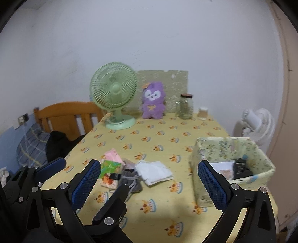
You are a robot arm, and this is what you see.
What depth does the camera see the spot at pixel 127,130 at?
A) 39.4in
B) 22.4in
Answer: B
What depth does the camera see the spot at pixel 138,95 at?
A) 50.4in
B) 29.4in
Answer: B
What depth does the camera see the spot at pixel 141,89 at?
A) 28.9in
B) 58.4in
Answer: A
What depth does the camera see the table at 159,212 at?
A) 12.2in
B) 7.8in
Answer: B
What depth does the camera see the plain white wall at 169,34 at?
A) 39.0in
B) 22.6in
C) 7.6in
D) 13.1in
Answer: B
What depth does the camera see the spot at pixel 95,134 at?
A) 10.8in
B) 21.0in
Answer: B
